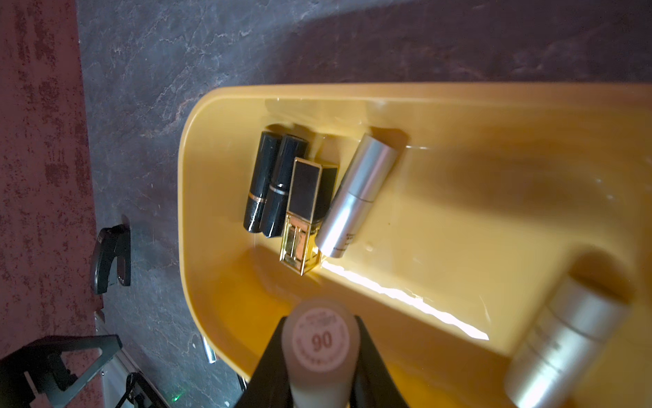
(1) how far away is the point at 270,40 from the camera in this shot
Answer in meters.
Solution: 0.185
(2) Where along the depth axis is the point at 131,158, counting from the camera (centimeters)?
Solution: 33.6
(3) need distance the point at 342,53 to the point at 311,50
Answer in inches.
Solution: 1.0
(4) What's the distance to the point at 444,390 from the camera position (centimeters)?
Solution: 14.7
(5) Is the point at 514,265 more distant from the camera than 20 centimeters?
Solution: No
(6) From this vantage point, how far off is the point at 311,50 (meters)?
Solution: 0.168
